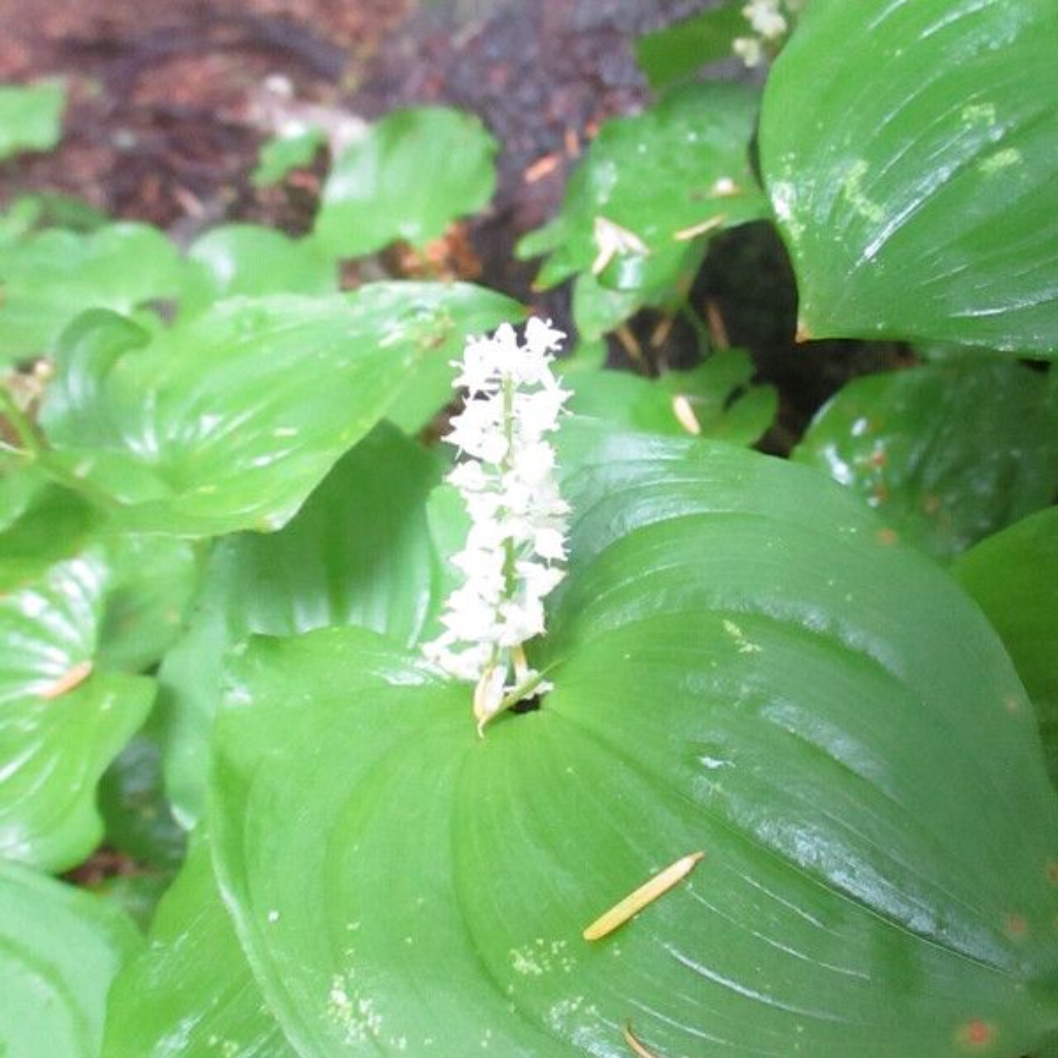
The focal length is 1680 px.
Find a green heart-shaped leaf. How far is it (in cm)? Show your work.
Pixel: (251, 399)
Endpoints: (71, 473), (508, 300)
Size in pixels = √((508 − 71)² + (473 − 300)²) = 470 px
Real size ≈ 6.2 cm
Depth = focal length × real size / size in pixels = 1680 × 6.2 / 470 = 22.2 cm
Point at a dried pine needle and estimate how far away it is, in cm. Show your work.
Pixel: (642, 896)
Endpoints: (584, 938), (702, 852)
Size in pixels = √((702 − 584)² + (938 − 852)²) = 146 px
Real size ≈ 1.3 cm
Depth = focal length × real size / size in pixels = 1680 × 1.3 / 146 = 15.0 cm
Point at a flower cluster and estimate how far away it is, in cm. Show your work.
Pixel: (505, 514)
Endpoints: (480, 725), (529, 320)
Size in pixels = √((529 − 480)² + (725 − 320)²) = 408 px
Real size ≈ 4.2 cm
Depth = focal length × real size / size in pixels = 1680 × 4.2 / 408 = 17.3 cm
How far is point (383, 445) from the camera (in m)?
0.228
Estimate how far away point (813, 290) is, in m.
0.173
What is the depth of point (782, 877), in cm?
15.3
